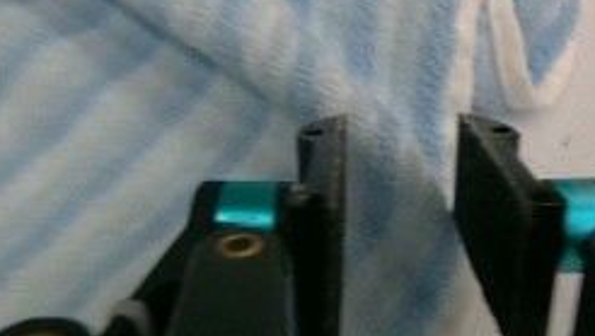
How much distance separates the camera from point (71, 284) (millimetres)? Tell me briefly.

The range from the camera to point (71, 284) is 113 mm.

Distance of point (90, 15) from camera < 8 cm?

No.

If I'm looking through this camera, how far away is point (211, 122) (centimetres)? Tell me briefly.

In camera coordinates, point (211, 122) has a depth of 11.0 cm.

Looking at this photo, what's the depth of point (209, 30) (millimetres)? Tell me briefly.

Measured from the camera, point (209, 30) is 117 mm away.

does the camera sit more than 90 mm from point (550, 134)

Yes.

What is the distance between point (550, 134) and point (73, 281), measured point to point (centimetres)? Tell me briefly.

distance from point (550, 134) to point (73, 281) is roughly 11.9 cm

